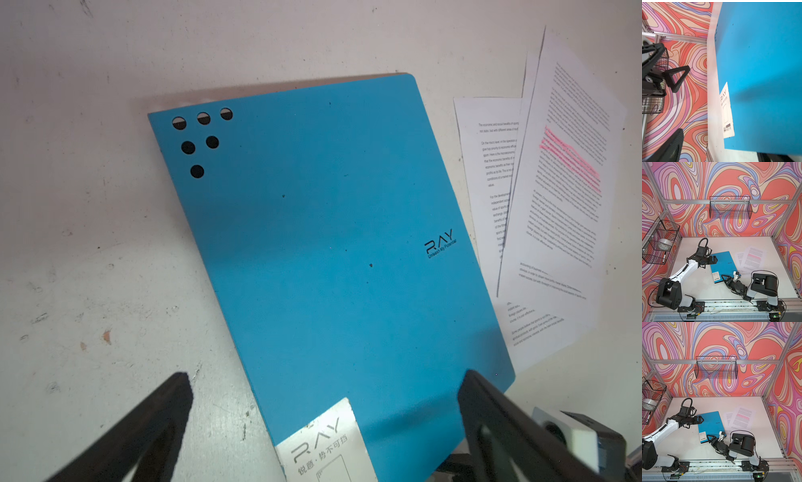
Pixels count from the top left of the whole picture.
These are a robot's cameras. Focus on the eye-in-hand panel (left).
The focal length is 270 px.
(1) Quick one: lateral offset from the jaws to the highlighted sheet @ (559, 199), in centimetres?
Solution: Should be 31.8 centimetres right.
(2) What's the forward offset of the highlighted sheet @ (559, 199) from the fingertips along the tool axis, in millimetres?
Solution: Looks like 270 millimetres.
